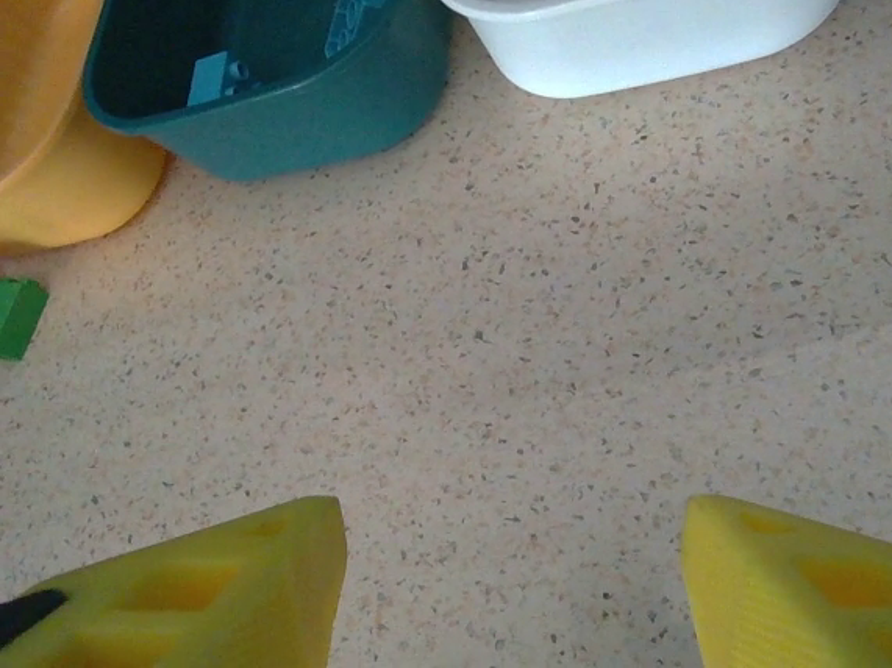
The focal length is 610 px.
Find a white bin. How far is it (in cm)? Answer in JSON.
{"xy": [656, 28], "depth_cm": 21.0}
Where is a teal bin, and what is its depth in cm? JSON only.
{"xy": [283, 124], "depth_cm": 24.5}
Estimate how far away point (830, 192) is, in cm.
21.2
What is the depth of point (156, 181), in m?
0.324
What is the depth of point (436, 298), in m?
0.248
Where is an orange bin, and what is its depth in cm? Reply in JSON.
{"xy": [47, 153], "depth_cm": 26.6}
